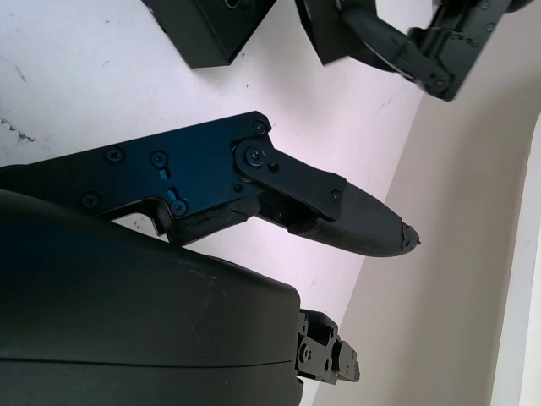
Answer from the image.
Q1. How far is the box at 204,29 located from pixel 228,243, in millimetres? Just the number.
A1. 192

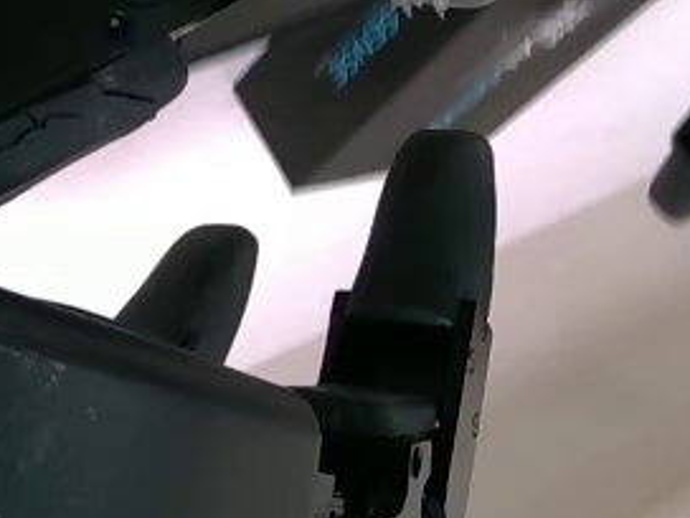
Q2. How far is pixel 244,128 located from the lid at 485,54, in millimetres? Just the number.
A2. 96

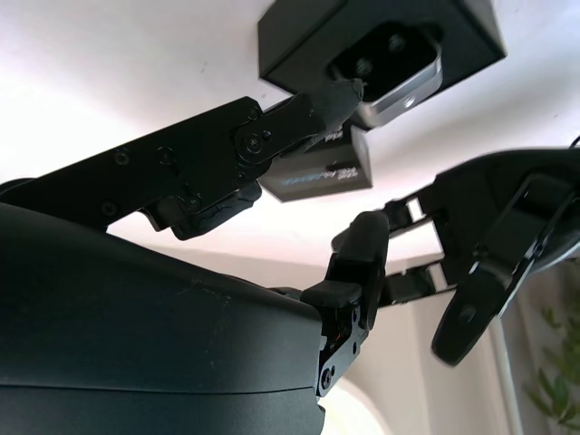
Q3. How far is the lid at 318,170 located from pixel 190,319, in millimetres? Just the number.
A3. 232

